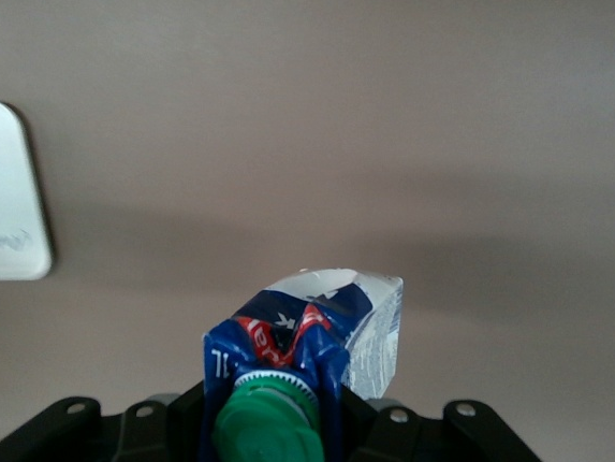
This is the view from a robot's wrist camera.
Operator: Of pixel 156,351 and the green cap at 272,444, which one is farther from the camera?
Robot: Pixel 156,351
